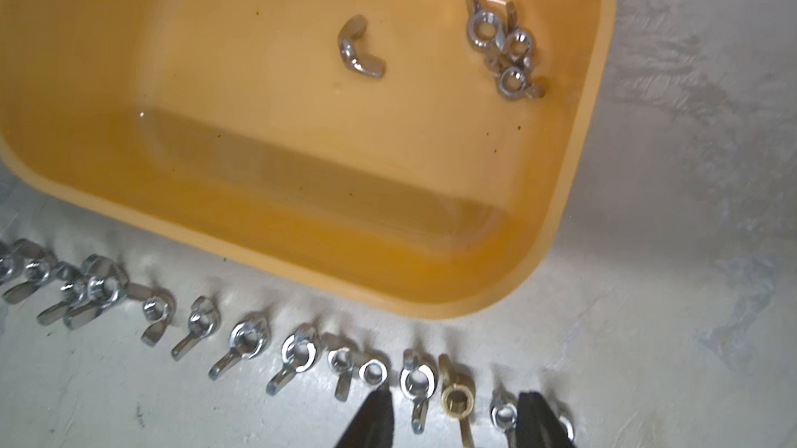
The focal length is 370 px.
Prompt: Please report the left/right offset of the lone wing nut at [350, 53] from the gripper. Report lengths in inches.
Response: 2.3 left

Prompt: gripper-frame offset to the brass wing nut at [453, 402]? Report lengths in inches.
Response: 0.1 left, 3.6 down, 2.9 forward

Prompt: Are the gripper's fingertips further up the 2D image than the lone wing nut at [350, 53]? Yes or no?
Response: No.

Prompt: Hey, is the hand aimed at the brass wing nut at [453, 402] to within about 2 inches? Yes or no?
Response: No.

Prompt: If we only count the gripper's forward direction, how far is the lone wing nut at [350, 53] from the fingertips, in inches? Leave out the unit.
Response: 6.2

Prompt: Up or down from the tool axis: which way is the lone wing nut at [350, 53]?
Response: up

